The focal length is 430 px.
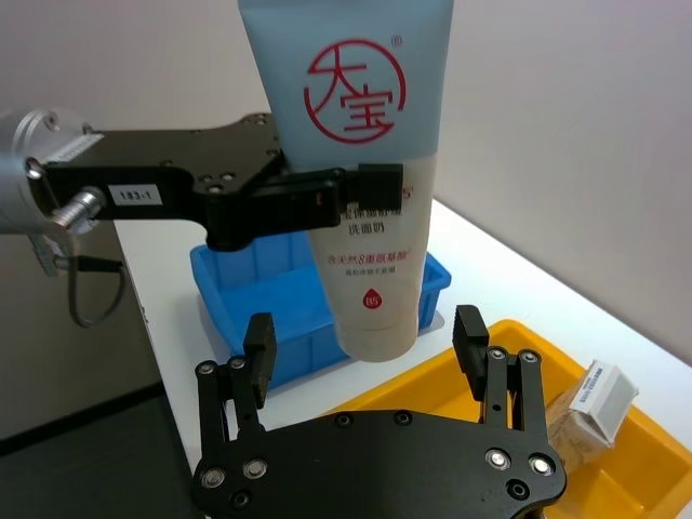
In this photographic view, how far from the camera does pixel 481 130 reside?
613mm

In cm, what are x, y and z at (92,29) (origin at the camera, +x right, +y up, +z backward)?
(-39.3, 35.2, -64.7)

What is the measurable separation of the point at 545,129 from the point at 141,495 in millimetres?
1170

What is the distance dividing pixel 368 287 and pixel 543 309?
39.4 centimetres

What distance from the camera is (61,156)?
0.172 m

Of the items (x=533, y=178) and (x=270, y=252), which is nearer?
(x=270, y=252)

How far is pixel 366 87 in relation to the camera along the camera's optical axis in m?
0.148

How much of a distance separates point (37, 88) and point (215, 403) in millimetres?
758

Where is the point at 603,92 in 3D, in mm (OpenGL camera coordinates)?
(277, 180, -454)

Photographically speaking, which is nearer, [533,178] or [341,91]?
[341,91]

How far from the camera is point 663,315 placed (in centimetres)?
47.8

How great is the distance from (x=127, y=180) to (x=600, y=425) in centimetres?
30.6

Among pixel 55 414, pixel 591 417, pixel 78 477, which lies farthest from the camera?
pixel 55 414

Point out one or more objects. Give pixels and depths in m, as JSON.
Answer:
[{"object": "tube", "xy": [353, 162], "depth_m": 0.166}]

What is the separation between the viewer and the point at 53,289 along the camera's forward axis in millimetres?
942

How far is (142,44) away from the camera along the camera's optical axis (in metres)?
0.687

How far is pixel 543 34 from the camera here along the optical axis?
0.490 meters

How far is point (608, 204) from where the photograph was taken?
491mm
